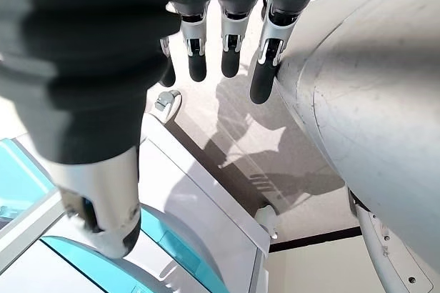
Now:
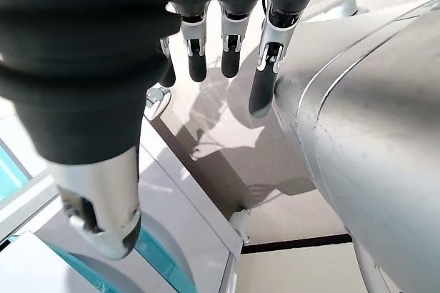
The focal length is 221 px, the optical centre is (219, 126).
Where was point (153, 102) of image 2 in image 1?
[164, 105]
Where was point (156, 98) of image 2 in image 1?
[166, 101]
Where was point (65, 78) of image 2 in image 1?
on the gripper
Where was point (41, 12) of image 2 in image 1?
on the gripper
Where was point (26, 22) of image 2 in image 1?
on the gripper
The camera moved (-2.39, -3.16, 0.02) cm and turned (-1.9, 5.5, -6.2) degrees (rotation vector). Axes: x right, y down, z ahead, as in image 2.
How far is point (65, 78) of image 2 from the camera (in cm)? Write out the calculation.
In image 1: it moves with the camera, so can't triangulate
Depth ≈ 4.3 cm
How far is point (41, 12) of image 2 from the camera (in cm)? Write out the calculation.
In image 1: it moves with the camera, so can't triangulate
Depth ≈ 3.7 cm
